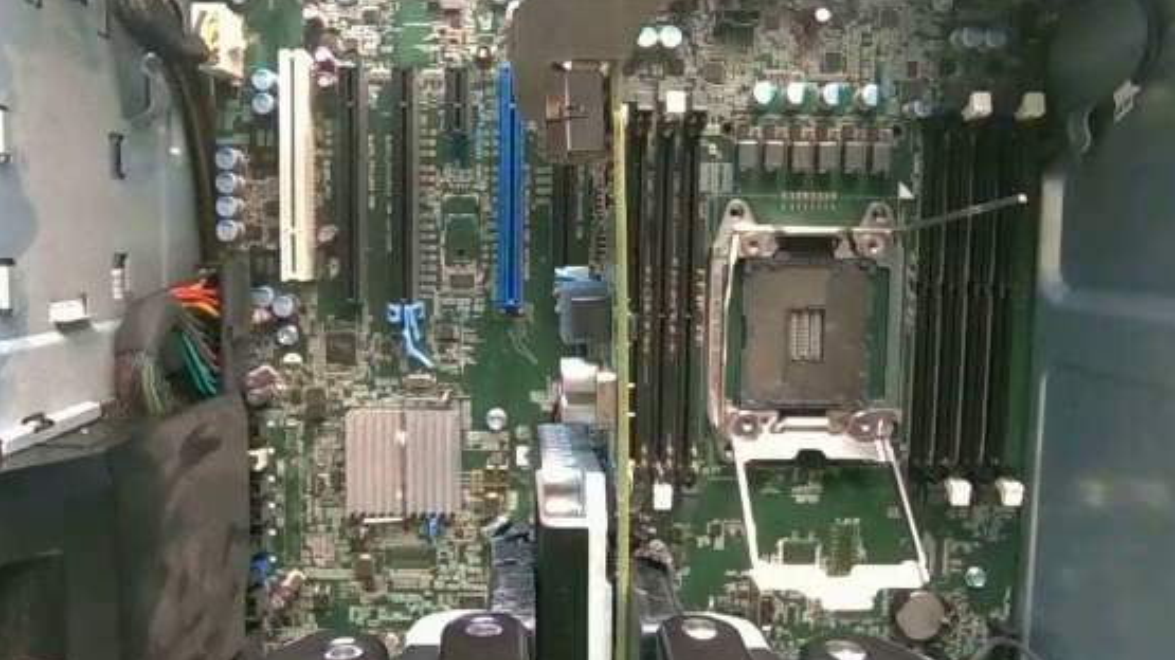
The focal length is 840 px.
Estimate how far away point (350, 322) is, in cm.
32.7
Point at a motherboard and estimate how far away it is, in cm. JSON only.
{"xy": [822, 106], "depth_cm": 31.9}
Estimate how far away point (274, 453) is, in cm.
33.1
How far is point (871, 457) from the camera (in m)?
0.318
